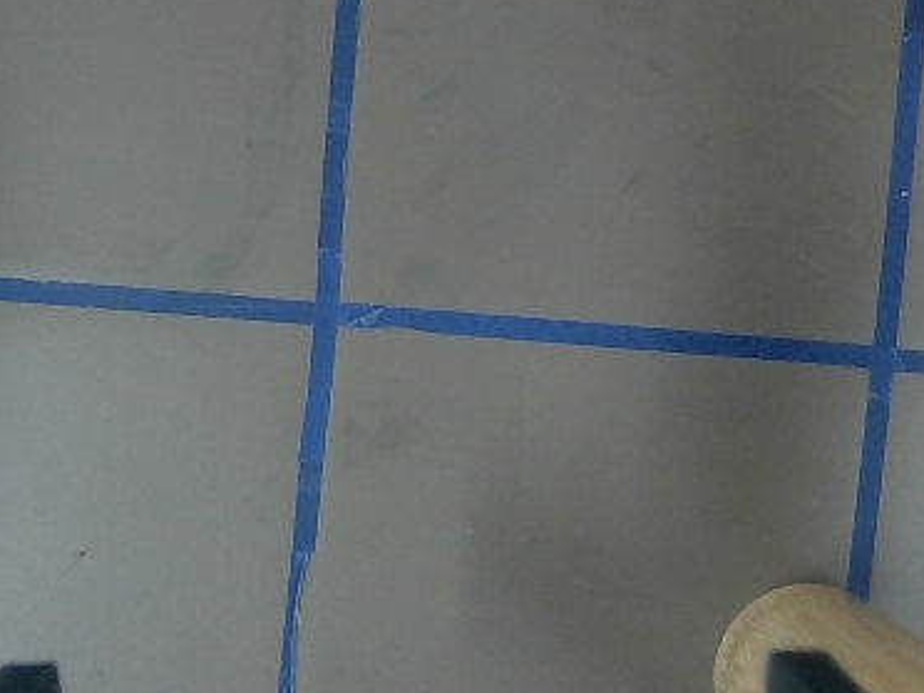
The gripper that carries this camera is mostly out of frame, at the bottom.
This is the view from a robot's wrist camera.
forward gap from the jaw tips along the gripper's axis to the cylinder: 22.0 centimeters
the cylinder L-R distance from jaws: Right: 18.9 centimeters
